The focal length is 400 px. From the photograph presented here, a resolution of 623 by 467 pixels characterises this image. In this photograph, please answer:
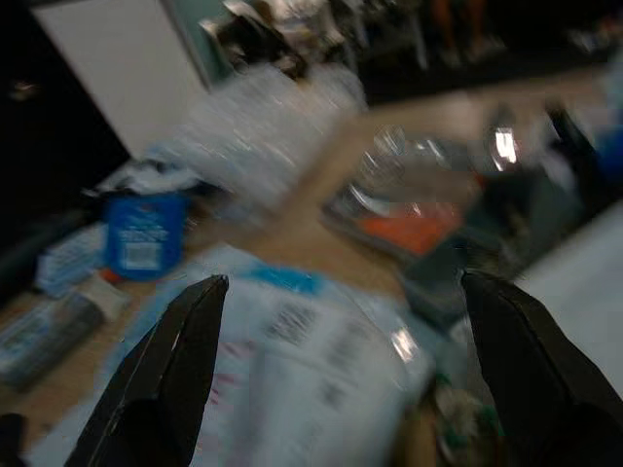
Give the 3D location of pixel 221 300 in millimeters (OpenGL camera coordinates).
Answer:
(-24, -19, -106)

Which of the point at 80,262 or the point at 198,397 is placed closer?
the point at 198,397

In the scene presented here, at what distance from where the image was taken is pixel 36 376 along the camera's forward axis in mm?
353

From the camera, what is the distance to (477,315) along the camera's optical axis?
0.333 ft

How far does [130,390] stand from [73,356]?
36.8 cm

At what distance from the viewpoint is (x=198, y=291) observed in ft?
0.31

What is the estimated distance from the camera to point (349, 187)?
0.40 metres

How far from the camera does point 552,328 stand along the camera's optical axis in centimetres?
7.6

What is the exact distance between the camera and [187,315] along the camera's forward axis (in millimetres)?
82

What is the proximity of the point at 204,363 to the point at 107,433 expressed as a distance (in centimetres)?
3.0

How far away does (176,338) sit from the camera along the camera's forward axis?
0.07m

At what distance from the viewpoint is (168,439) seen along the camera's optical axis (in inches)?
2.73

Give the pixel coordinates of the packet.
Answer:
(293, 370)

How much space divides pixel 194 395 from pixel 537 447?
66 mm

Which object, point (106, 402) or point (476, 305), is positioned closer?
point (106, 402)

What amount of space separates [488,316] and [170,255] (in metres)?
0.39

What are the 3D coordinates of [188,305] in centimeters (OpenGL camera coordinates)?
(-2.7, -1.7, -8.6)

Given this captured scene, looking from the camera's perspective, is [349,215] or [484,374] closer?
[484,374]
